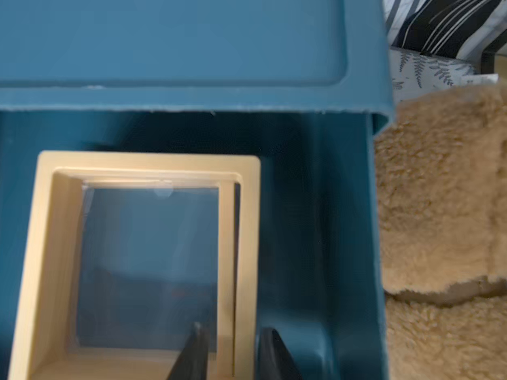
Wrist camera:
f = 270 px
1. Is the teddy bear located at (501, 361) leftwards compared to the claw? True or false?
False
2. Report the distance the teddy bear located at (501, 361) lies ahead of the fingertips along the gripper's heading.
The axial distance from the jaws to the teddy bear located at (501, 361) is 3.9cm.
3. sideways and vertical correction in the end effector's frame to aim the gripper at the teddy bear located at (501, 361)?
To line the gripper up with the teddy bear located at (501, 361) in its own frame, it should move 15.8cm right and 6.8cm down.
